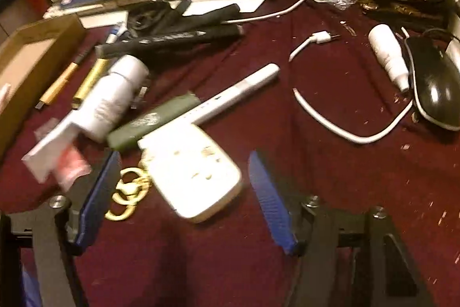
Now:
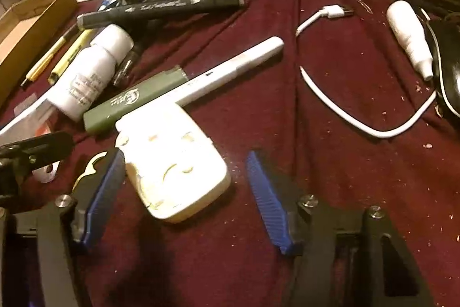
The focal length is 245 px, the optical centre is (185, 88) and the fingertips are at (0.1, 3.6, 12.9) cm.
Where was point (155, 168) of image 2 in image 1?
[179, 177]
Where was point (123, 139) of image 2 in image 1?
[149, 155]
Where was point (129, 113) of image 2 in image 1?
[150, 133]
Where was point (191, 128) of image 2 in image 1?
[208, 144]
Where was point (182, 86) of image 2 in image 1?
[196, 109]
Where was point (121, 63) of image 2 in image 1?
[138, 89]
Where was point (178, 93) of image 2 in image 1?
[193, 115]
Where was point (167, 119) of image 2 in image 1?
[186, 137]
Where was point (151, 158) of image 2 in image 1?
[175, 169]
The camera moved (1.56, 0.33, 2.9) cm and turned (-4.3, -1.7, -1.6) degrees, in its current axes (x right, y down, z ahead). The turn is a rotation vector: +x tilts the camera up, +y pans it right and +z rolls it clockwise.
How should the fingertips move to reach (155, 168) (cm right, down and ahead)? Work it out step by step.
In image 1: (179, 177)
Lens distortion: small
Corrected for the turn = (179, 177) rotated by (4.3, 1.7, 1.6) degrees = (184, 157)
Parallax in x = 184 - 155 = 29 px
Pixels from centre = 184 - 185 = -1 px
Depth = (focal length * move right - pixels from centre * move ahead) / parallax = (245 * 1.56 - (-1) * 2.9) / 29 = (382.2 - (-2.9)) / 29 = 385.1 / 29 = 13.3 cm
Right of the camera ≈ -1.7 cm
Down from the camera ≈ 4.6 cm
Offset = (right, down, depth) - fingertips = (-1.7, 4.6, 13.3) - (0.1, 3.6, 12.9) = (-1.8, 1.0, 0.4) cm
Is that point where the fingertips would close? yes
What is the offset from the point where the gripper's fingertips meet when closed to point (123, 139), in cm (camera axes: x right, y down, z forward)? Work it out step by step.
In image 1: (149, 155)
Lens distortion: small
Corrected for the turn = (149, 155) rotated by (4.3, 1.7, 1.6) degrees = (155, 134)
Parallax in x = 155 - 123 = 32 px
Pixels from centre = 155 - 185 = -30 px
Depth = (focal length * move right - pixels from centre * move ahead) / parallax = (245 * 1.56 - (-30) * 2.9) / 32 = (382.2 - (-87)) / 32 = 469.2 / 32 = 14.7 cm
Right of the camera ≈ -3.9 cm
Down from the camera ≈ 3.2 cm
Offset = (right, down, depth) - fingertips = (-3.9, 3.2, 14.7) - (0.1, 3.6, 12.9) = (-4.0, -0.4, 1.8) cm
Is that point where the fingertips would close? no
